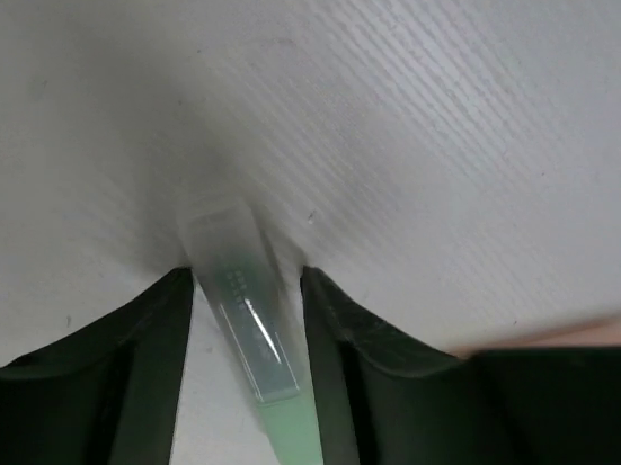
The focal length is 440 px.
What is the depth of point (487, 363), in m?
0.033
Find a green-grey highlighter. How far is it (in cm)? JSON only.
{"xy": [219, 227], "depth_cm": 14.2}
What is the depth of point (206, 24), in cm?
11.6
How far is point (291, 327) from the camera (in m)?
0.161
